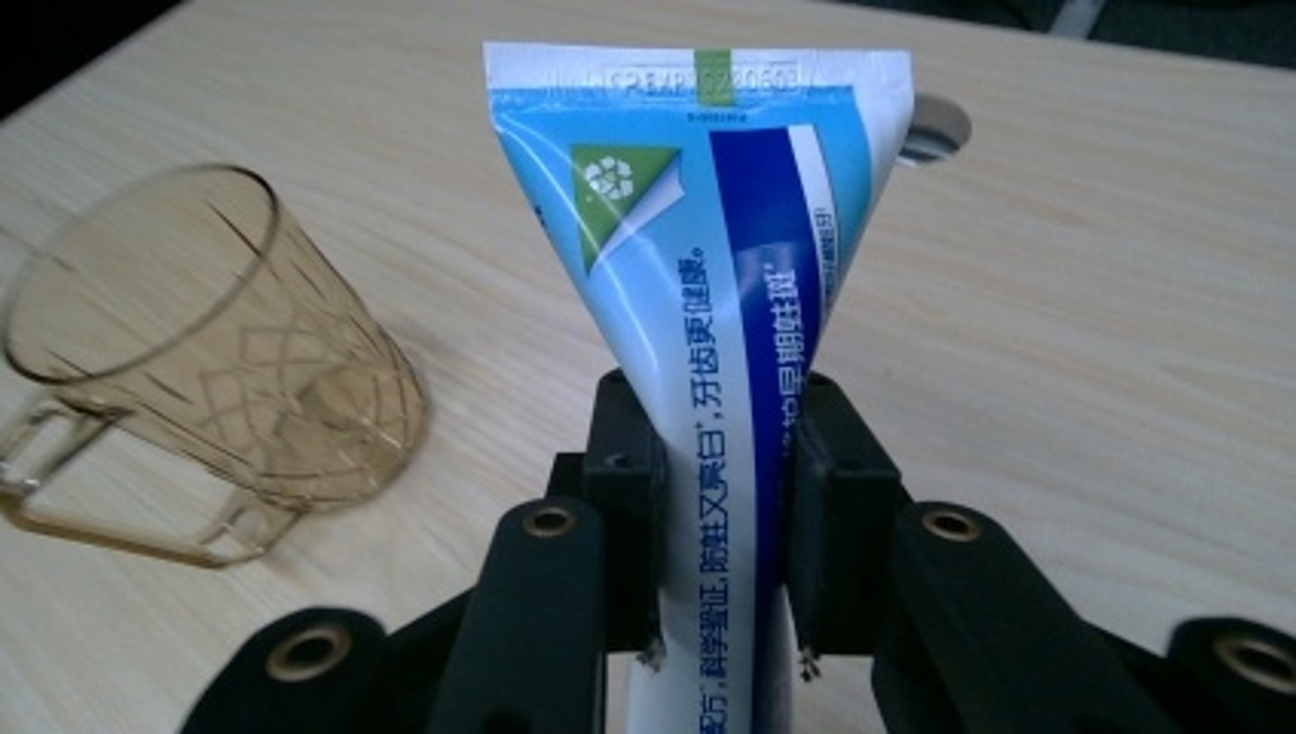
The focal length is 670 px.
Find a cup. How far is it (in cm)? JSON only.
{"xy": [197, 337], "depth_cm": 16.5}
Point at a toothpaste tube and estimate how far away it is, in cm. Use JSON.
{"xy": [704, 160], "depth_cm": 7.7}
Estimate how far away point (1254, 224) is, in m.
0.239
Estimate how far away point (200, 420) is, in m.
0.183
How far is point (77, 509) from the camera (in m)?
0.265
